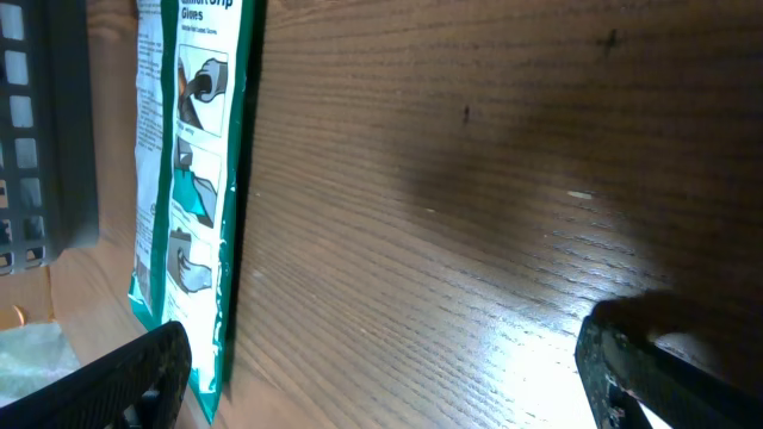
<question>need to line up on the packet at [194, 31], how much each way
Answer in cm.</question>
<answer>9.4 cm left and 7.4 cm up</answer>
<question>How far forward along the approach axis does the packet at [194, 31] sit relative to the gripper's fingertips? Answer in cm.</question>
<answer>14.3 cm</answer>
